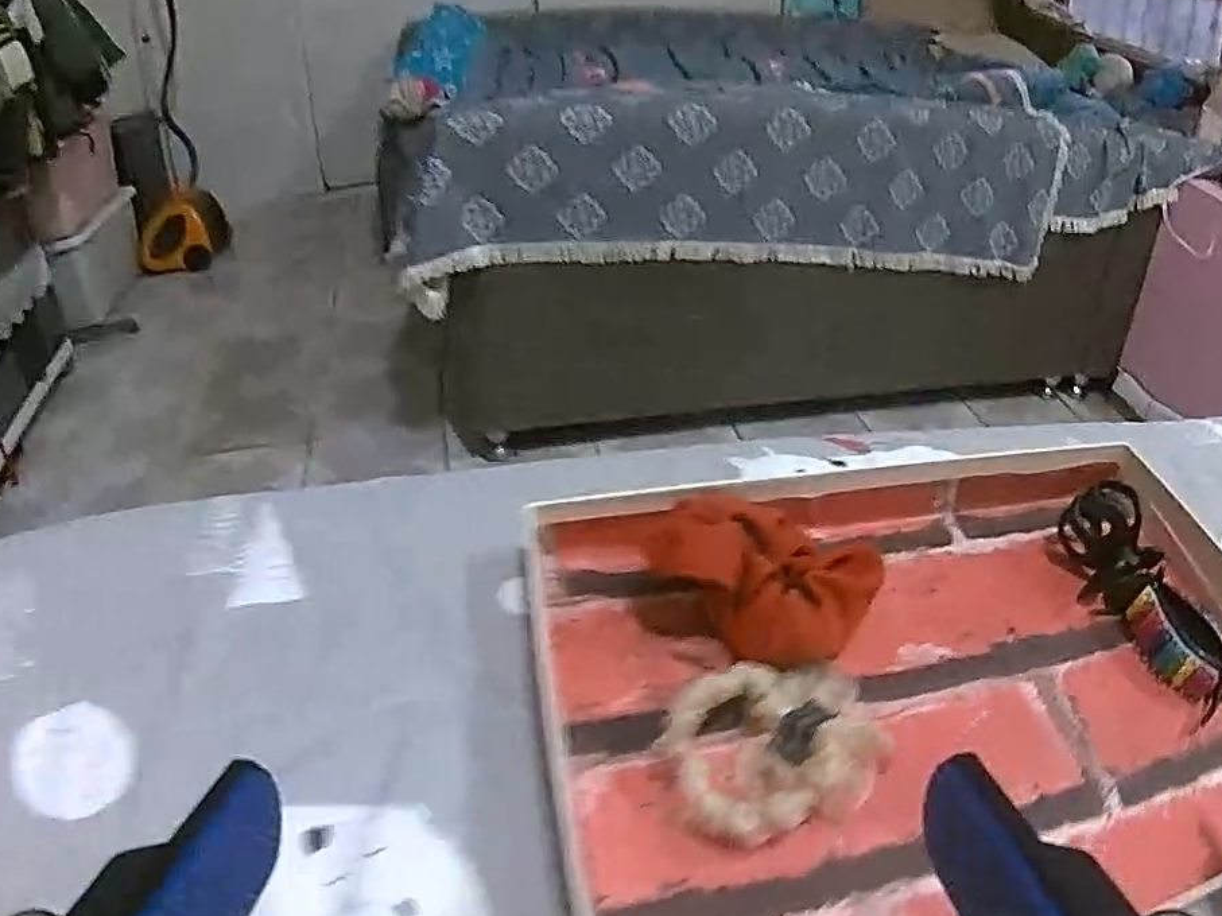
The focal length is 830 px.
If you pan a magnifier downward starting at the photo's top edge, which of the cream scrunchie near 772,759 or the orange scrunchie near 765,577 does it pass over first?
the orange scrunchie

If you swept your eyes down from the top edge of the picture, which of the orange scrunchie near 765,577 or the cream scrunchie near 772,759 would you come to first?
the orange scrunchie

